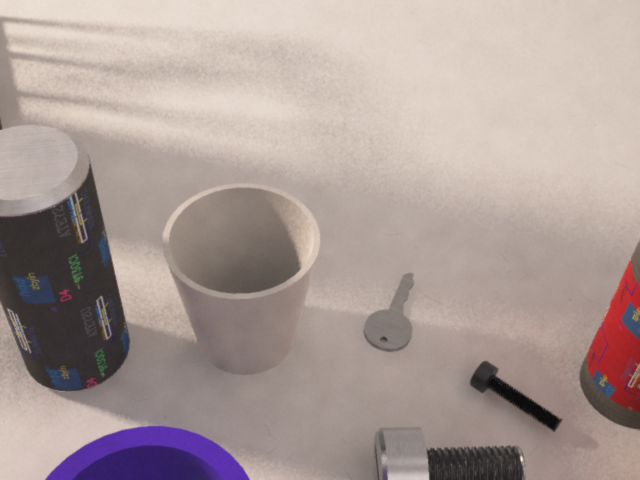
Tell me the distance from the viewpoint to the bolt at (513,396). Answer in a sentence.

The bolt at (513,396) sits about 41.8 cm away.

Tell me the distance from the viewpoint to point (259,249). Answer in a sentence.

Point (259,249) sits about 44.2 cm away.

Tell me the distance from the viewpoint to point (478,427). Answer in a sentence.

Point (478,427) sits about 41.7 cm away.

Tell me the distance from the viewpoint to point (392,331). Answer in a sentence.

Point (392,331) sits about 45.2 cm away.

Tell me the distance from the viewpoint to the cup at (242,259). Answer in a sentence.

The cup at (242,259) sits about 44.7 cm away.

Tell me the distance from the viewpoint to the can at (57,262). Answer in a sentence.

The can at (57,262) sits about 35.1 cm away.

Need the closer of the key at (391,321) and point (175,279) to the camera. Tell me briefly.

Point (175,279), I think.

